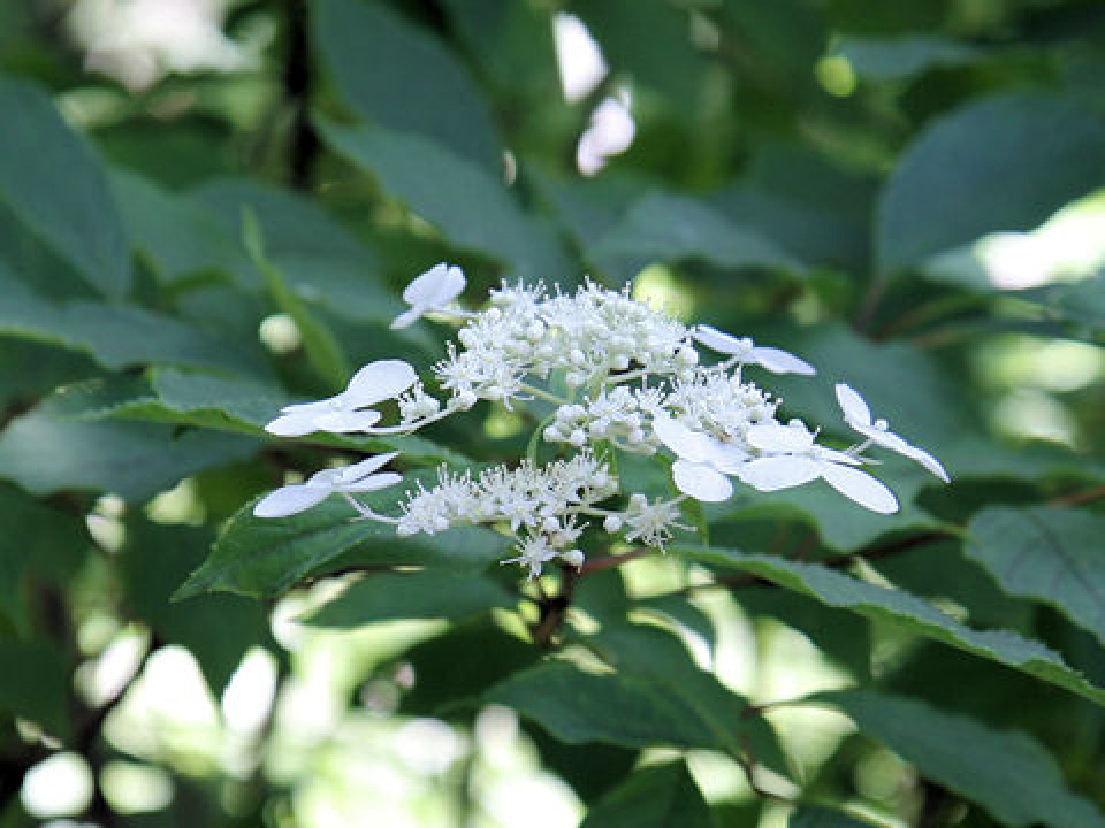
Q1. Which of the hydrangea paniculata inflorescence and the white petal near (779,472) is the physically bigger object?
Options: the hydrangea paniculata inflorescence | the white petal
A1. the hydrangea paniculata inflorescence

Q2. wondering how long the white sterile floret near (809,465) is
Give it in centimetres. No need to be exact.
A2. 3 cm.

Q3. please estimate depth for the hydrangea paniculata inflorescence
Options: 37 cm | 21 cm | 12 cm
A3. 37 cm

